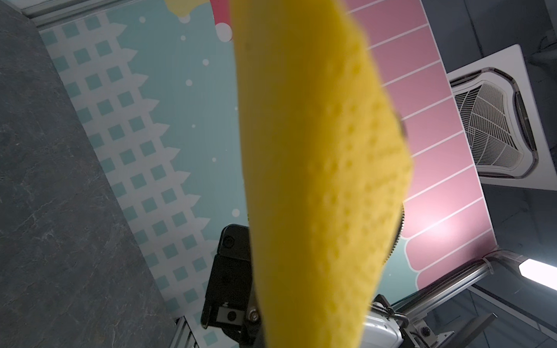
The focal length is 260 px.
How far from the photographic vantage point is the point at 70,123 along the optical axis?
0.556 metres

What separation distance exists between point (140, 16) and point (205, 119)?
271 mm

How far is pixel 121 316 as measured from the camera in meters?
0.475

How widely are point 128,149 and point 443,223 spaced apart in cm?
88.7

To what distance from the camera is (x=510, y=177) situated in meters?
1.841

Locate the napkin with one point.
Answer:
(320, 164)

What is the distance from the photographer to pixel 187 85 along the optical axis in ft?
2.165

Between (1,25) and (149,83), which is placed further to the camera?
(149,83)

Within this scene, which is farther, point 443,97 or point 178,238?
point 443,97

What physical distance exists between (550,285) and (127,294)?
0.950 m

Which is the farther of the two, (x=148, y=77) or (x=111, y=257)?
(x=148, y=77)

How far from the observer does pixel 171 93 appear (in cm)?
65.7

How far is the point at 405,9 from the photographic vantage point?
2.323ft

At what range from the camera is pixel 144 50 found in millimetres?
646

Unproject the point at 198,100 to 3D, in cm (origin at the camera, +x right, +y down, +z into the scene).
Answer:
(-19.8, -17.5, 66.4)

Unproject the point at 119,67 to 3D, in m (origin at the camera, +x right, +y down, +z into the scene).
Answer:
(-0.377, -0.240, 0.643)

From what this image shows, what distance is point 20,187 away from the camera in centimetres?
38.3

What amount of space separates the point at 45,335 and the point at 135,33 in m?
0.588
